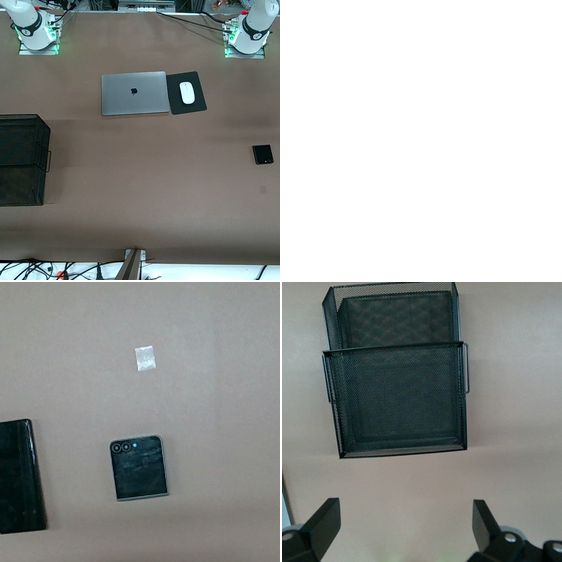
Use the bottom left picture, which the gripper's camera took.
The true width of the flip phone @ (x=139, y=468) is 0.072 m.
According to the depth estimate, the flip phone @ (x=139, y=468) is 0.555 m from the camera.
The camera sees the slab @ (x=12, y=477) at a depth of 0.564 m.
